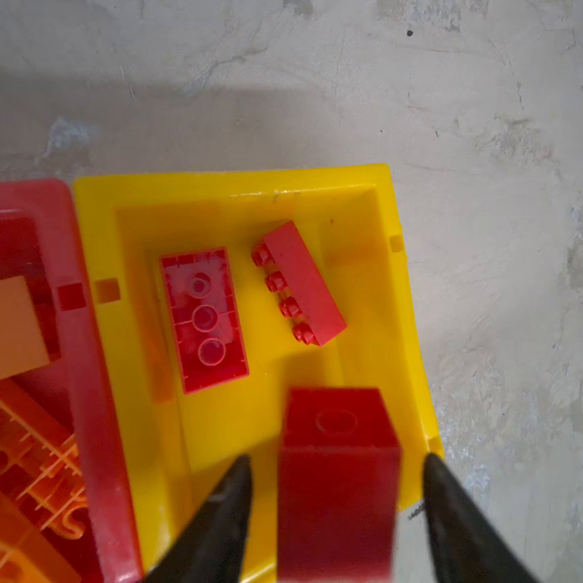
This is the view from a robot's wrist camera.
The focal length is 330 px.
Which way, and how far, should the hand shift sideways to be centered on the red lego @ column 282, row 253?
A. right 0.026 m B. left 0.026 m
B
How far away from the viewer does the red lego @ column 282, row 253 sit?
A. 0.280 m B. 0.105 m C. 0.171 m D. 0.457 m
C
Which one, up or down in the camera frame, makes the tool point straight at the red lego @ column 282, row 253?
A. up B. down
A
